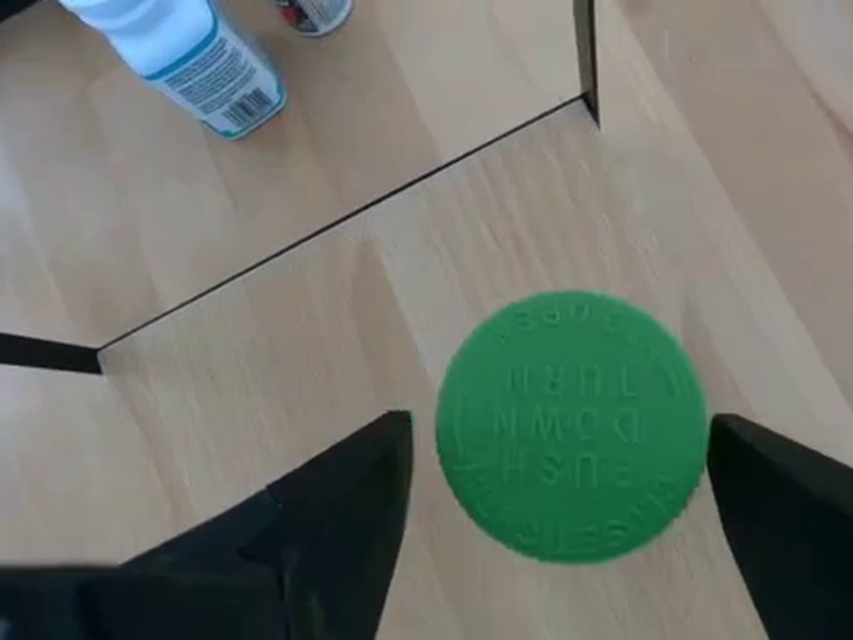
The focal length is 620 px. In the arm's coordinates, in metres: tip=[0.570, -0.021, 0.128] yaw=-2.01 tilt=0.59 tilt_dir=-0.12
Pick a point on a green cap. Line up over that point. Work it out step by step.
Green cap: pixel (572, 400)
Where the gripper would land: (567, 446)
Offset right in the image ≈ 0.001 m
Offset up in the image ≈ 0.007 m
Image right, in the arm's axes = (cos(yaw), sin(yaw)) = (cos(-2.01), sin(-2.01)) = (-0.425, -0.905)
Image up, in the arm's axes = (-sin(yaw), cos(yaw)) = (0.905, -0.425)
Move = offset right × image right + offset up × image up = 0.001 × (-0.425, -0.905) + 0.007 × (0.905, -0.425) = (0.006, -0.004) m
Goal = tip + move = (0.570, -0.021) + (0.006, -0.004) = (0.576, -0.025) m
Distance to move = √(0.006² + (-0.004)²) = 0.007 m
Lined up already (within 0.02 m)? 0.007 < 0.02, so yes
